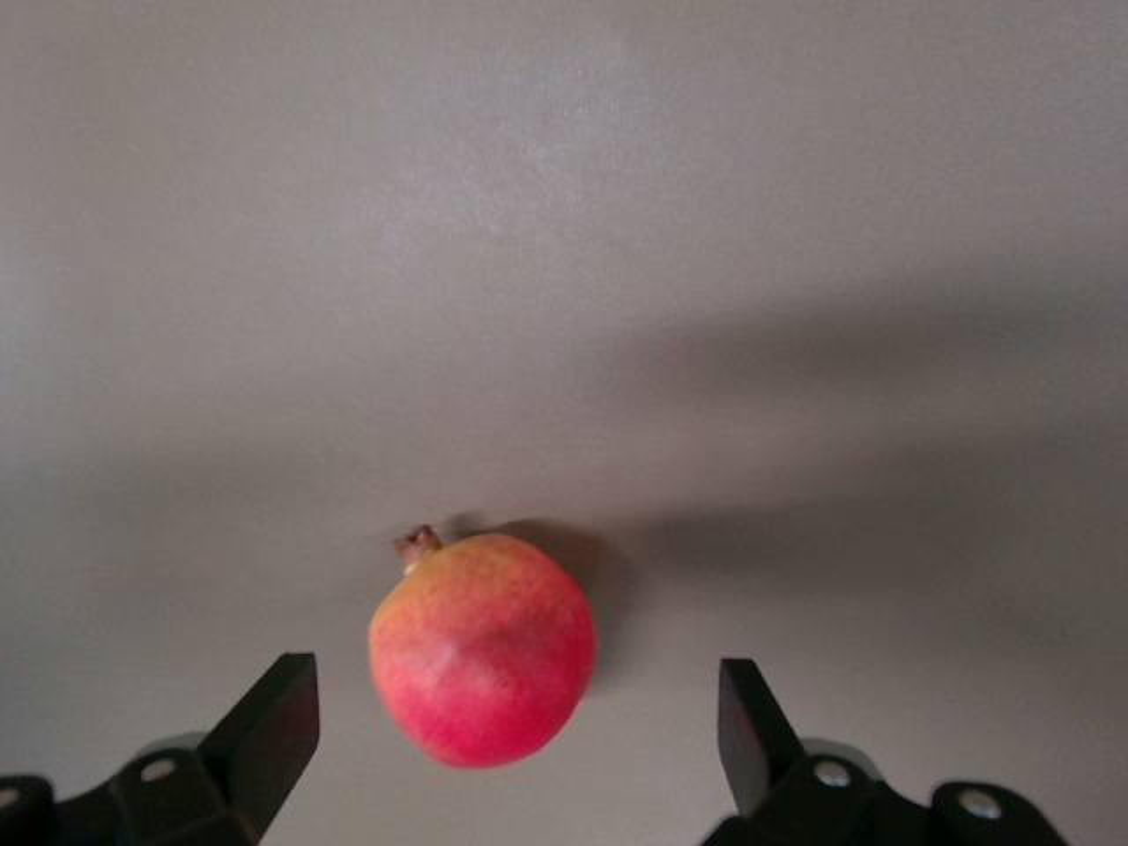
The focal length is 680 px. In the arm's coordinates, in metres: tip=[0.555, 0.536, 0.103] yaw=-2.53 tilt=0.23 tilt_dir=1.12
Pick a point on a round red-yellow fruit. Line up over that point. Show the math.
Round red-yellow fruit: at (482, 649)
Where the gripper would land: (592, 519)
Error right in the image ≈ -0.025 m
Error up in the image ≈ -0.019 m
Image right, in the arm's axes = (cos(yaw), sin(yaw)) = (cos(-2.53), sin(-2.53)) = (-0.819, -0.574)
Image up, in the arm's axes = (-sin(yaw), cos(yaw)) = (0.574, -0.819)
Move = error right × image right + error up × image up = -0.025 × (-0.819, -0.574) + (-0.019) × (0.574, -0.819) = (0.010, 0.030) m
Goal = tip + move = (0.555, 0.536) + (0.010, 0.030) = (0.565, 0.566) m
Length of the move = √(0.010² + 0.030²) = 0.032 m
Lined up already (within 0.02 m)? 0.032 ≥ 0.02, so no
